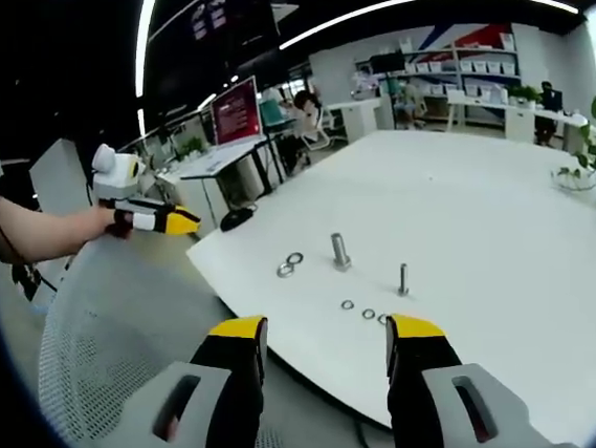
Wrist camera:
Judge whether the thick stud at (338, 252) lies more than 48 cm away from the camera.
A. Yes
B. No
B
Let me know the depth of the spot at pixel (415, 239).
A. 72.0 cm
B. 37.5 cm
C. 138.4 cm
B
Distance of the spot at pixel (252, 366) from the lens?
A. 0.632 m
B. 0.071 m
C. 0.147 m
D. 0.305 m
B
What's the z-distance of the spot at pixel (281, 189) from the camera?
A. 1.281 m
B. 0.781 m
B
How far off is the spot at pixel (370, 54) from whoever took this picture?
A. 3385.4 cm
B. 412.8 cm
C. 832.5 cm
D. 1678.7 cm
B
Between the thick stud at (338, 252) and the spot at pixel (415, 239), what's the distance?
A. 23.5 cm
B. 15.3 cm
B
